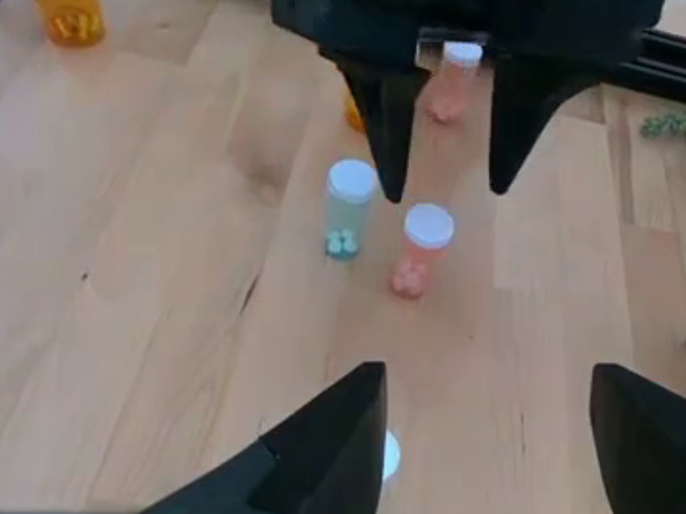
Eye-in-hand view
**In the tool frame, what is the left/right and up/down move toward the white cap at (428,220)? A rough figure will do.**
To line the gripper up with the white cap at (428,220) in its own frame, it should move 13mm to the left and 24mm down.

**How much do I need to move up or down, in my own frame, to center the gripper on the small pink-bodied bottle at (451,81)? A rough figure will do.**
Jog 43mm up.

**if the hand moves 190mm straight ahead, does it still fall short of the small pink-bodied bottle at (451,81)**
Yep.

